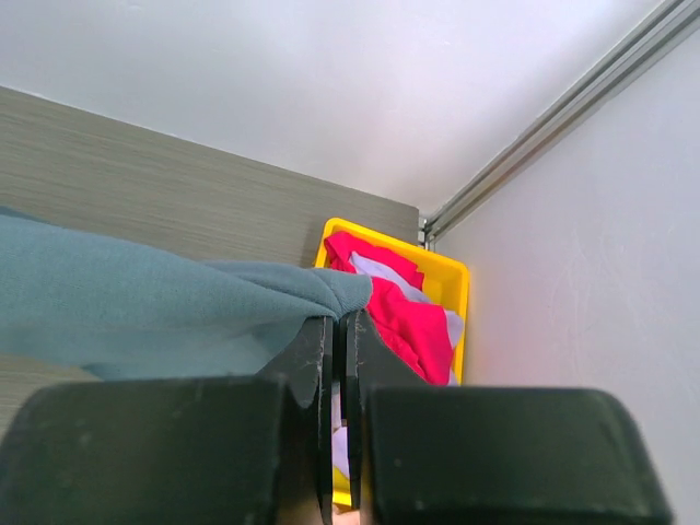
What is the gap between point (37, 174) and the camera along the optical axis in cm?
58.1

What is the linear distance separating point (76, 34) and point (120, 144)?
0.523 ft

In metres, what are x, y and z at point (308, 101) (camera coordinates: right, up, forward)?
(-0.058, 0.219, 0.581)

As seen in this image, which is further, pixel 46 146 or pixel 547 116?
pixel 46 146

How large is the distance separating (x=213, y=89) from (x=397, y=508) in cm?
63.2

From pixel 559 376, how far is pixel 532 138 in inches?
12.25

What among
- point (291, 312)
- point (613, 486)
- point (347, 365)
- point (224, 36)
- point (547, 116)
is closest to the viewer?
point (613, 486)

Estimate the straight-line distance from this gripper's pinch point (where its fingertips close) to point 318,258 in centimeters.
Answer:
46.7

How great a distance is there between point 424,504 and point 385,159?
2.204ft

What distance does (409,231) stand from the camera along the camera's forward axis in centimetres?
76.6

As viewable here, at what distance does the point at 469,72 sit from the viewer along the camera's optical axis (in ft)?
1.679

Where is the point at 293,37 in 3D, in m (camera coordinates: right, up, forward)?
(-0.067, 0.260, 0.494)

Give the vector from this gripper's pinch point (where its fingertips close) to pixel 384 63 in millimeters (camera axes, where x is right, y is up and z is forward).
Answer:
(42, 257, 366)

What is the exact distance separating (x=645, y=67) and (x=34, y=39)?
2.349 ft

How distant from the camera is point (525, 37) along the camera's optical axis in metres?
0.463

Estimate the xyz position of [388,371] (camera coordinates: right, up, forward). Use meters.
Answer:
(0.007, -0.022, 0.085)

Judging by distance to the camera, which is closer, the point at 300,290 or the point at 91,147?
the point at 300,290

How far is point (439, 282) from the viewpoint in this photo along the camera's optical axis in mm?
719

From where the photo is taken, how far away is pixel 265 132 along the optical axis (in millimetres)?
647

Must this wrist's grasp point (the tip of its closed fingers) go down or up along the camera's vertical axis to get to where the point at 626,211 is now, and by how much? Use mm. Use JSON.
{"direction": "up", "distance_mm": 69}

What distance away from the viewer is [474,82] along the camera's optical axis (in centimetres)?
52.4

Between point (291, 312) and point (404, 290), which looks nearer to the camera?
point (291, 312)

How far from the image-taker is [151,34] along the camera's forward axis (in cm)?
50.8

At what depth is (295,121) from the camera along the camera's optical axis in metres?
0.621

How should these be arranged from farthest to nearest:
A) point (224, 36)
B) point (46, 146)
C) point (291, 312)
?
1. point (46, 146)
2. point (224, 36)
3. point (291, 312)

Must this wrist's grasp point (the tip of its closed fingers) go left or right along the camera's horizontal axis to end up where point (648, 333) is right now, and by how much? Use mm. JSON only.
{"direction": "right", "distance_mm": 266}

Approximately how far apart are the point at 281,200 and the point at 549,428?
0.689m
